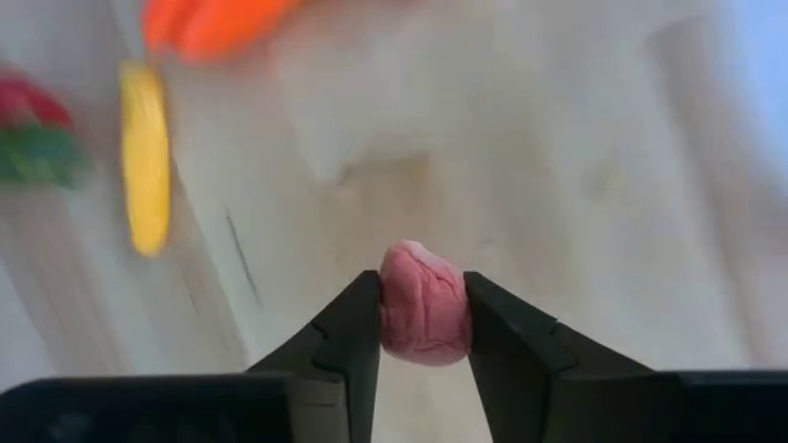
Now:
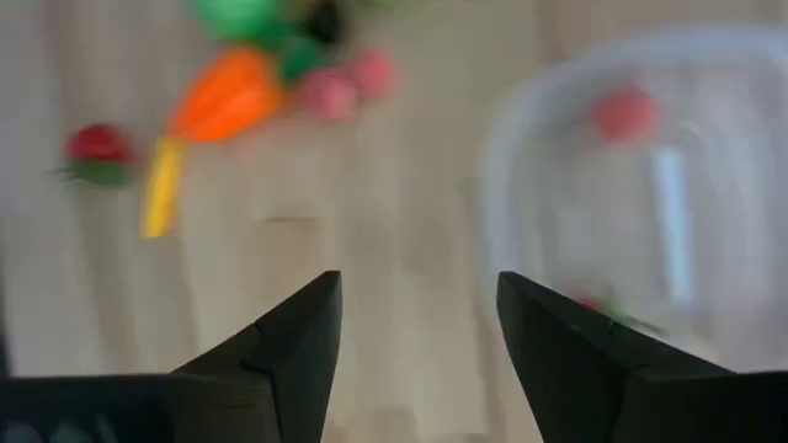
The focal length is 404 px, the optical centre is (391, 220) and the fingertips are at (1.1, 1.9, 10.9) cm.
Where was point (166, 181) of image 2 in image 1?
[150, 141]
